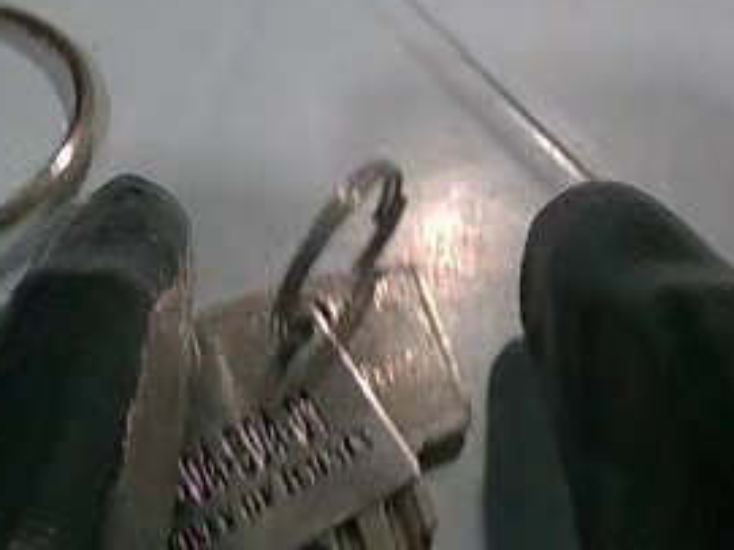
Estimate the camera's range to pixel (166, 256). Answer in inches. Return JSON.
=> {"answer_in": 3.7}
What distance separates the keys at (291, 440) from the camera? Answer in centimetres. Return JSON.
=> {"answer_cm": 10.2}
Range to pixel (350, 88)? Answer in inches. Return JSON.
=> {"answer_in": 5.0}
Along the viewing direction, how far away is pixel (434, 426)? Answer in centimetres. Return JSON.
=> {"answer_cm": 10.4}
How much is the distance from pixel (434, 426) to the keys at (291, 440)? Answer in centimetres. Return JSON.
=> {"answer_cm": 1.3}
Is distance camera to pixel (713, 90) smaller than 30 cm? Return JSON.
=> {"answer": true}
